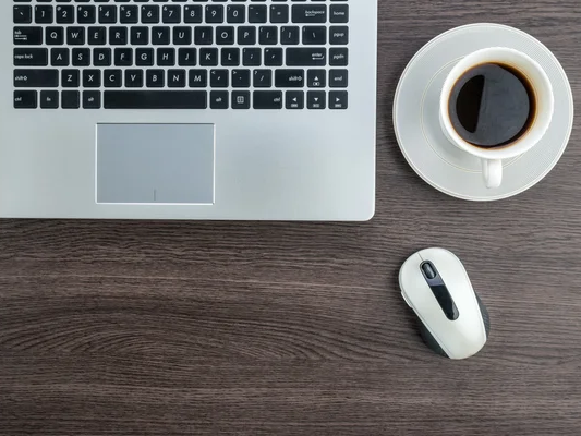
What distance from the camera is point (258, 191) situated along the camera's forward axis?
556 millimetres

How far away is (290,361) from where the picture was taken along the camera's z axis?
0.61 m

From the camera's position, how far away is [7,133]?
21.6 inches

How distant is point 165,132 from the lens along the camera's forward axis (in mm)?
552

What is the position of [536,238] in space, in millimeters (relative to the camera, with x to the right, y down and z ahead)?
(259, 21, 595)

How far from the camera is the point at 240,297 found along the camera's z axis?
60 cm

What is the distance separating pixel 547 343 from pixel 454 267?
0.14m

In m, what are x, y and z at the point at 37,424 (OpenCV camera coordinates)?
(-0.28, 0.23, 0.61)

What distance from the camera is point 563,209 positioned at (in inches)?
23.3

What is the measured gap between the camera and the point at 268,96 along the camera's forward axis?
1.77ft

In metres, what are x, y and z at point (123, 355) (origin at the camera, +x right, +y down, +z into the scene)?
(-0.18, 0.15, 0.61)

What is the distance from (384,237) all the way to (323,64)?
0.19m

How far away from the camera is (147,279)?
0.60 m

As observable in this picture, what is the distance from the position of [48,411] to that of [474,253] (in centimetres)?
50

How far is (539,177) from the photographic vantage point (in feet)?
1.88

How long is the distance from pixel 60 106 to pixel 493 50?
1.36ft

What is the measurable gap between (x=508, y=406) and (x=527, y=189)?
0.76 feet

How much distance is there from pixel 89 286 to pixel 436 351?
14.8 inches
